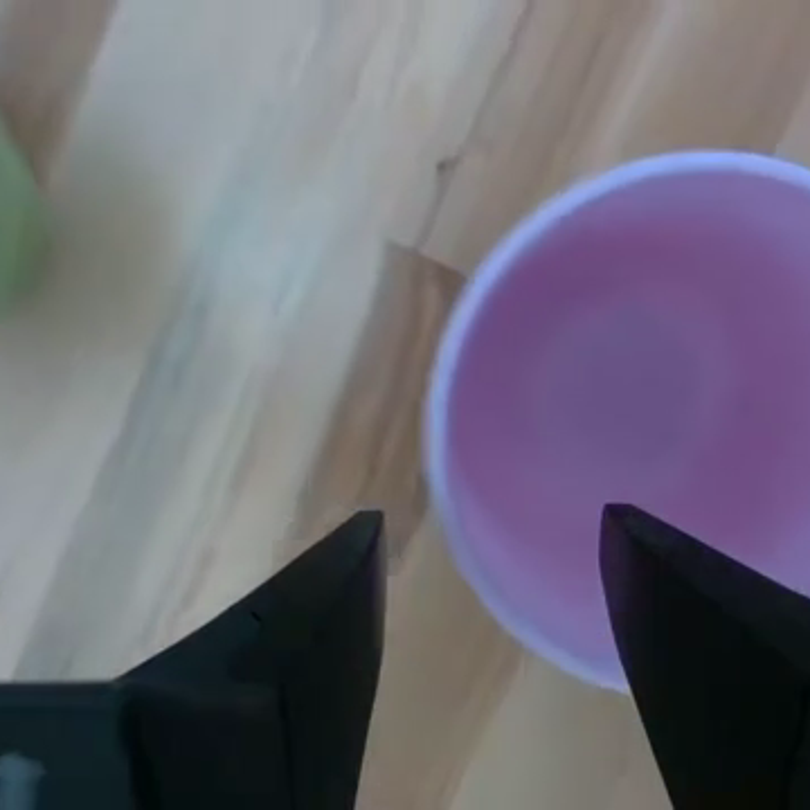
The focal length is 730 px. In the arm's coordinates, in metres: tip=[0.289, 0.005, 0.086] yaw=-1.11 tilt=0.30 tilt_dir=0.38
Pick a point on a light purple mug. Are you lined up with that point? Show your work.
Light purple mug: pixel (703, 415)
Where the gripper would land: (487, 531)
Gap right in the image ≈ 0.066 m
Gap up in the image ≈ 0.014 m
Image right, in the arm's axes = (cos(yaw), sin(yaw)) = (cos(-1.11), sin(-1.11)) = (0.445, -0.896)
Image up, in the arm's axes = (-sin(yaw), cos(yaw)) = (0.896, 0.445)
Move = gap right × image right + gap up × image up = 0.066 × (0.445, -0.896) + 0.014 × (0.896, 0.445) = (0.042, -0.053) m
Target = tip + move = (0.289, 0.005) + (0.042, -0.053) = (0.331, -0.048) m
Length of the move = √(0.042² + (-0.053)²) = 0.068 m
Lined up (within 0.02 m)? 0.068 ≥ 0.02, so no
